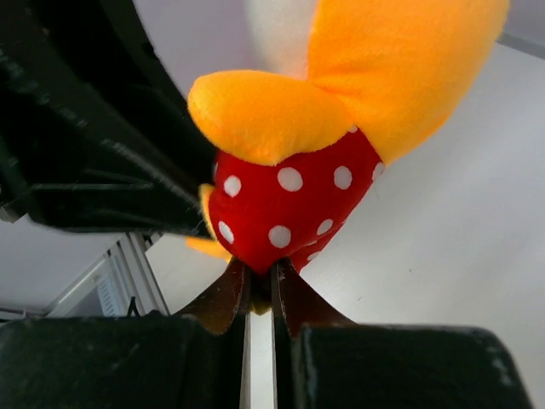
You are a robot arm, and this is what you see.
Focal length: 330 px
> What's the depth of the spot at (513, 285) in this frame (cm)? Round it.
38 centimeters
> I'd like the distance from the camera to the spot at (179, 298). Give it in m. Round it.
0.59 meters
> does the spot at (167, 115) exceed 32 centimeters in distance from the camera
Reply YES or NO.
NO
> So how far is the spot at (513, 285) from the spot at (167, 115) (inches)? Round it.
17 inches
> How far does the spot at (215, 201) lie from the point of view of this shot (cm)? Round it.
12 centimeters
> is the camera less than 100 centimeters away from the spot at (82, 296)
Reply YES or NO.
YES
